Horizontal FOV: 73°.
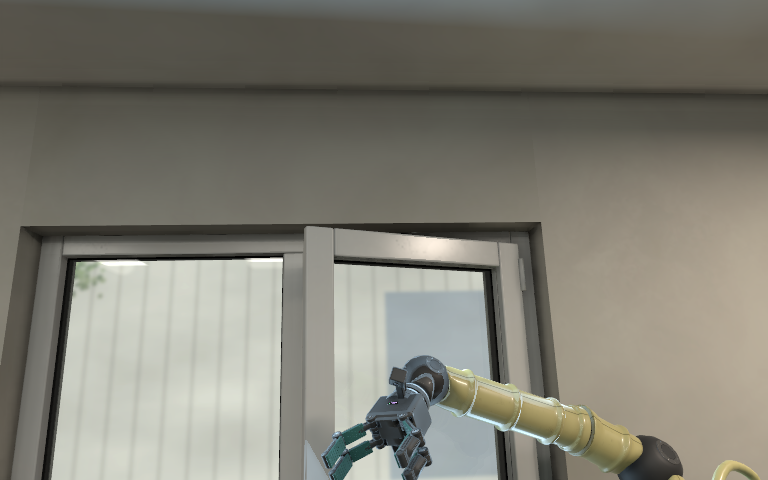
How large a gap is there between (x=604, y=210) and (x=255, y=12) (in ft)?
3.003

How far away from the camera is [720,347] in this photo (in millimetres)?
1222

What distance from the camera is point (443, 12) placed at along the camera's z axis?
3.413ft

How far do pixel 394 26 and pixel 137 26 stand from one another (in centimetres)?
52.0

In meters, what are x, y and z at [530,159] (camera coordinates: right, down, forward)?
(0.366, -0.201, 1.304)

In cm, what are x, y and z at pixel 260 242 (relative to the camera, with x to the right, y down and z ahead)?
(-30.5, 0.6, 129.2)

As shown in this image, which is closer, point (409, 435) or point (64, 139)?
point (409, 435)

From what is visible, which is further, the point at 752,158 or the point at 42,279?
the point at 752,158

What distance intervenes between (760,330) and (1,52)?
1.828 m

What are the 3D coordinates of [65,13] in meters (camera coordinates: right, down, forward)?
(-0.616, -0.438, 1.012)

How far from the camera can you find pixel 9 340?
1133mm

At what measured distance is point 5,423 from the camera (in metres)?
1.117

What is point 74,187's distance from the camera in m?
1.206

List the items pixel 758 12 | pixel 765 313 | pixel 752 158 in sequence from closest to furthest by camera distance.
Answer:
pixel 758 12
pixel 765 313
pixel 752 158

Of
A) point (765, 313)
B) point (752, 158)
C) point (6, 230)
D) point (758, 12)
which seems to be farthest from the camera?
point (752, 158)

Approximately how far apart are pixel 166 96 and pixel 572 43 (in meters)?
0.959

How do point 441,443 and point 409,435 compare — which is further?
point 441,443

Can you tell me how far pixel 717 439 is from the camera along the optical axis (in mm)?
1170

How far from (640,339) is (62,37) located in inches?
56.10

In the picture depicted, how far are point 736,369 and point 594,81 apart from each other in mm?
762

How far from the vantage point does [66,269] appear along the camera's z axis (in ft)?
4.172

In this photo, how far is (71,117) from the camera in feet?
4.090

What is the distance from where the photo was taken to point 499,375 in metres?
1.245
